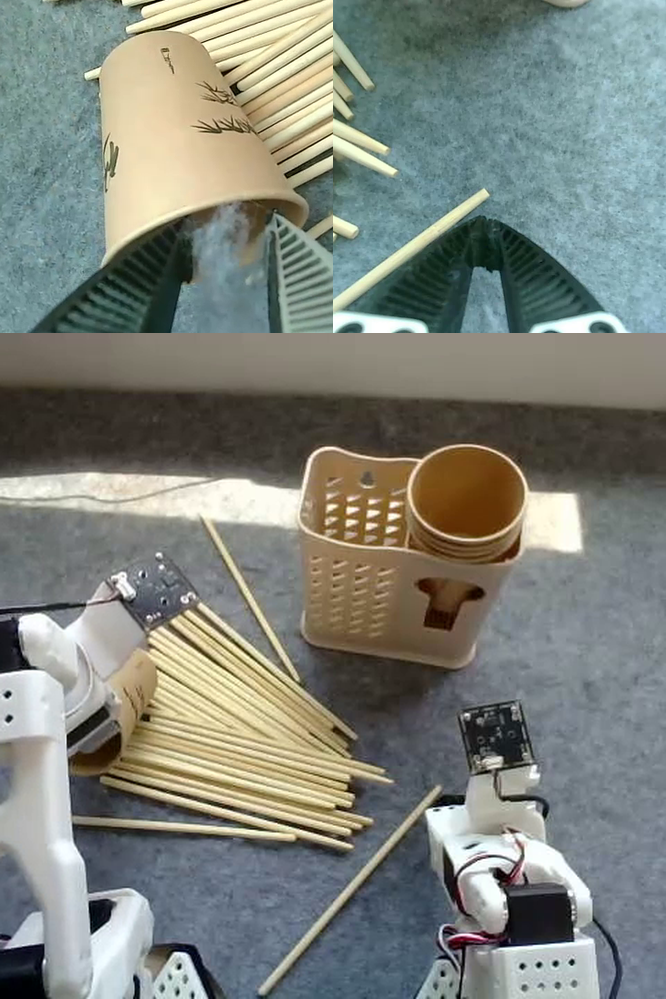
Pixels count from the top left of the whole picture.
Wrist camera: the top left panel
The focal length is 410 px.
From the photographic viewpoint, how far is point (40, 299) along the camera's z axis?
285mm

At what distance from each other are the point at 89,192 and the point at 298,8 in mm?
151

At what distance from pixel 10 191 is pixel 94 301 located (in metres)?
0.19

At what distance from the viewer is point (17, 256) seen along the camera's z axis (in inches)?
11.02

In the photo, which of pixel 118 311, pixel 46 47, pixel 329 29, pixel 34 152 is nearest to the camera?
pixel 118 311

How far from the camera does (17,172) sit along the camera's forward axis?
0.26 metres

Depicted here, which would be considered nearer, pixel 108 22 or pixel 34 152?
pixel 108 22

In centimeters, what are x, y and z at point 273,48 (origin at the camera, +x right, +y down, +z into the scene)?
(4.9, -5.4, 18.4)

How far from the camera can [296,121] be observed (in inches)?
7.57

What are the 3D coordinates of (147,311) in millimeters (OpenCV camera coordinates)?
(-4, 32, 93)

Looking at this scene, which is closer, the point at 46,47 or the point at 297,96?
the point at 297,96

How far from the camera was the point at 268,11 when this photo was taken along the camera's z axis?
0.598 feet

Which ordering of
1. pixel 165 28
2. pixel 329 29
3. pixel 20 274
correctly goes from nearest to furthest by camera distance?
pixel 329 29, pixel 165 28, pixel 20 274

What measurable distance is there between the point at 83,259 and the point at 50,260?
0.078ft

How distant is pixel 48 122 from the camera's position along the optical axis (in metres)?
0.24

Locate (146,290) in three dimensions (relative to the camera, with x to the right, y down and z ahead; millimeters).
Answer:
(-5, 29, 99)

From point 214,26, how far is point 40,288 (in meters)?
0.20

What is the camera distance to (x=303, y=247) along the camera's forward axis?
10.6 cm

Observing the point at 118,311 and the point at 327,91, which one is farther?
the point at 327,91

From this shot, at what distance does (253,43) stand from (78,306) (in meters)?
0.14

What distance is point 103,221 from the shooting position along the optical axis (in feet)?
0.82

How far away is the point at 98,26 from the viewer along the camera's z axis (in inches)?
8.47

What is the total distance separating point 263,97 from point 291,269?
0.11 metres
